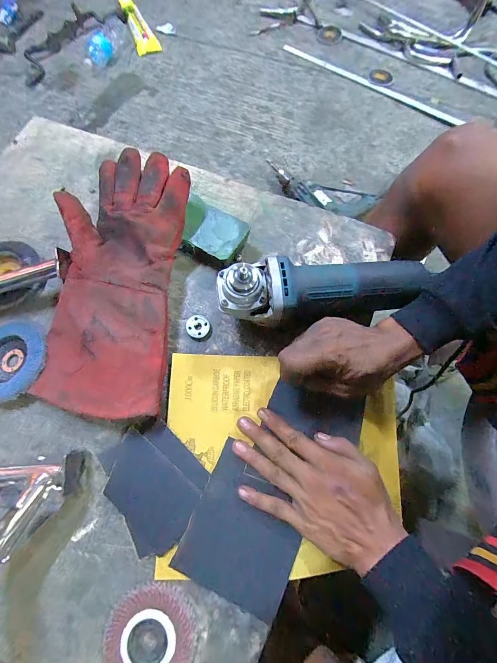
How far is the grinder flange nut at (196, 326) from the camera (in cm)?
36.9
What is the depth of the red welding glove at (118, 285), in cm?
34.6
